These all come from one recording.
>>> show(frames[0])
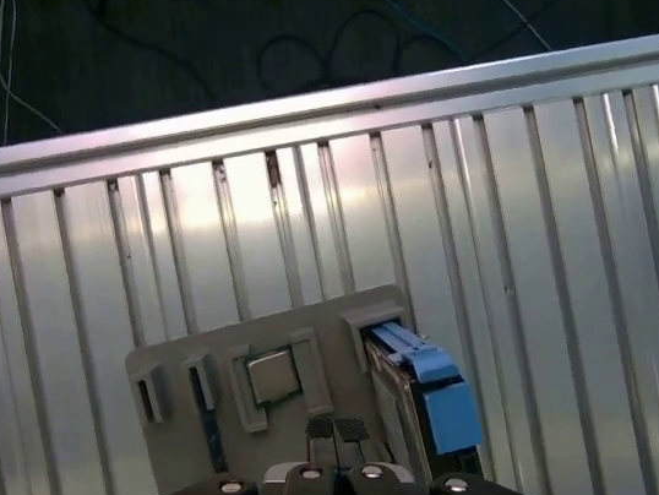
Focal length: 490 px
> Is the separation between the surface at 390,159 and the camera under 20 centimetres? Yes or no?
no
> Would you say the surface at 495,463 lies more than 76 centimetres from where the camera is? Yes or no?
no
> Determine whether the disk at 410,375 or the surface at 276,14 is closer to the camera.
It looks like the disk at 410,375 is nearer.
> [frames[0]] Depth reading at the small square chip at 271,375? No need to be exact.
Estimated at 34 centimetres.
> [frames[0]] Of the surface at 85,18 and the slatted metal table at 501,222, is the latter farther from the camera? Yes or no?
no
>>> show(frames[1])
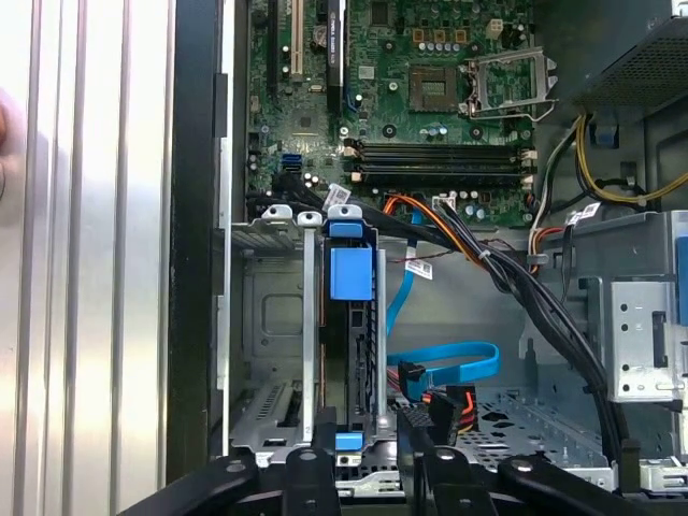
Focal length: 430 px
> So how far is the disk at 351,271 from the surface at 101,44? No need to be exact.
They're about 34 centimetres apart.
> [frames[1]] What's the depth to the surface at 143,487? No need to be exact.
36 centimetres, roughly.
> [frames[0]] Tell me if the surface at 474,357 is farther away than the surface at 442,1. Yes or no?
no
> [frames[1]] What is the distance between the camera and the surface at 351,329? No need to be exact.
The depth is 22 centimetres.
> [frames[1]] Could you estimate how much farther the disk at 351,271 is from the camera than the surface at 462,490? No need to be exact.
The disk at 351,271 sits 12 centimetres further back.
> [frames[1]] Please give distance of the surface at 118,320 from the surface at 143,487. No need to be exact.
approx 14 centimetres
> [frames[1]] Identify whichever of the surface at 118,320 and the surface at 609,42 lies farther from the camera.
The surface at 118,320 is farther.
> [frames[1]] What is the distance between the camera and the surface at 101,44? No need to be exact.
Around 38 centimetres.
